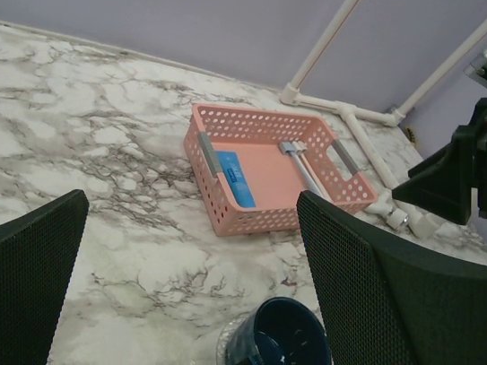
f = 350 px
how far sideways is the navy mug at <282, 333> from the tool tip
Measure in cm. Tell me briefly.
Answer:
Looks like 9.6 centimetres right.
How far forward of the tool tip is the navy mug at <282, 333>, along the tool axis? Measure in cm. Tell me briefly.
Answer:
2.1 centimetres in the pointing direction.
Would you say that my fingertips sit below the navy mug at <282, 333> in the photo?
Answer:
No.
